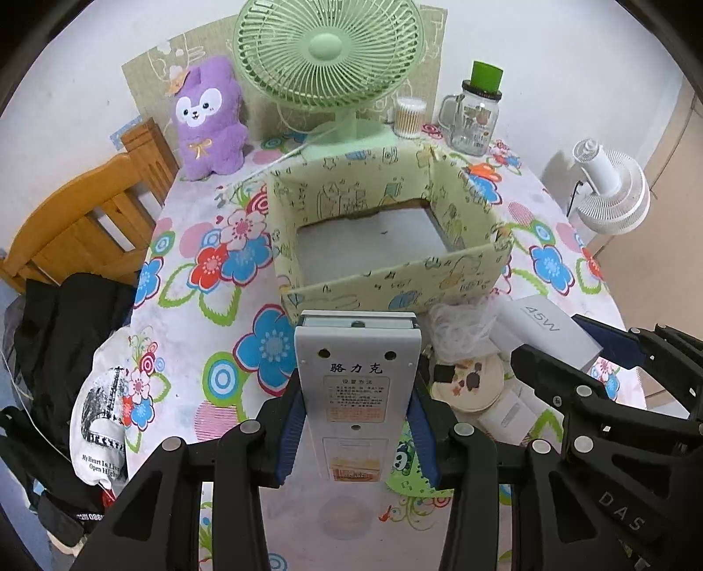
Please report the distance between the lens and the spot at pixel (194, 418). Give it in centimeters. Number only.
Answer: 22.6
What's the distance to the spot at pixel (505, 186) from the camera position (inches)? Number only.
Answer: 14.8
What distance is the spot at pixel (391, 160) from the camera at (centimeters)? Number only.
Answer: 26.4
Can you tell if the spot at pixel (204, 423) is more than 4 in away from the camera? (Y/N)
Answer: Y.
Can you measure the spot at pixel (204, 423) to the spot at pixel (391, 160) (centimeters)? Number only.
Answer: 34.1
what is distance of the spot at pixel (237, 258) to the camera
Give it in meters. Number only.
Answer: 0.311
